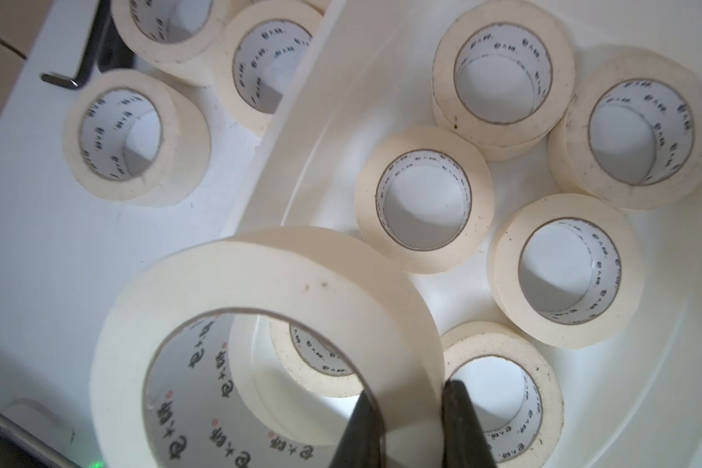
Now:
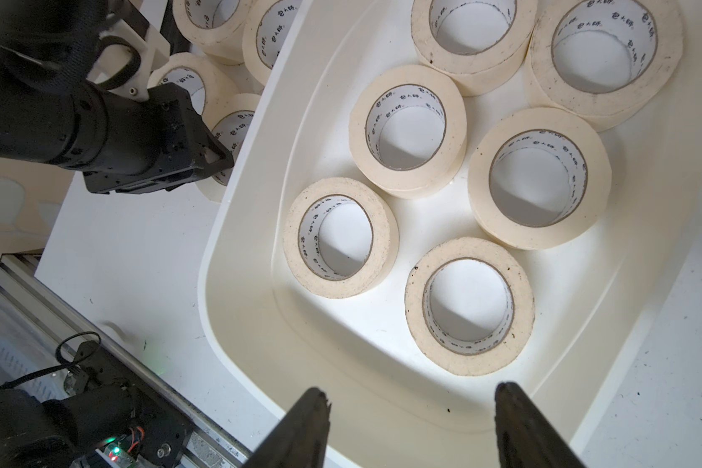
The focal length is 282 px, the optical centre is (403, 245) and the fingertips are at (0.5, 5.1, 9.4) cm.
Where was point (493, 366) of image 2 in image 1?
out of view
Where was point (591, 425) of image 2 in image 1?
out of view
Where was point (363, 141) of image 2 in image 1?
[372, 212]
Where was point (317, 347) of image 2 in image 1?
[310, 443]
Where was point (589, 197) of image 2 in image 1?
[622, 296]
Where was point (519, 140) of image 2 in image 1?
[550, 224]
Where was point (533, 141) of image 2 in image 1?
[561, 222]
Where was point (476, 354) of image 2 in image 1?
[501, 461]
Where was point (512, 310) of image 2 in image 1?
[540, 412]
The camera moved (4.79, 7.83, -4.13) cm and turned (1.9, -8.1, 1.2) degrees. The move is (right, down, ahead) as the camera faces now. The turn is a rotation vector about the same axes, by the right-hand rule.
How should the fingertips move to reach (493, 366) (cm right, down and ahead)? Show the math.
In image 1: out of view, so can't triangulate
Depth by eye ≈ 24.6 cm
Right of the camera ≈ 7.9 cm
Down from the camera ≈ 9.8 cm
Offset = (right, down, depth) - fingertips = (7.9, 9.8, 24.6) - (0.5, 5.1, 9.4) = (7.4, 4.7, 15.2) cm
If I closed now, would that point be between the fingertips? no
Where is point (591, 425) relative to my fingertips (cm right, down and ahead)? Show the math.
In image 1: out of view, so can't triangulate
Depth by eye ≈ 18.2 cm
Right of the camera ≈ 12.2 cm
Down from the camera ≈ 10.8 cm
Offset = (right, down, depth) - fingertips = (12.2, 10.8, 18.2) - (0.5, 5.1, 9.4) = (11.7, 5.7, 8.8) cm
If I closed now, would that point be between the fingertips? no
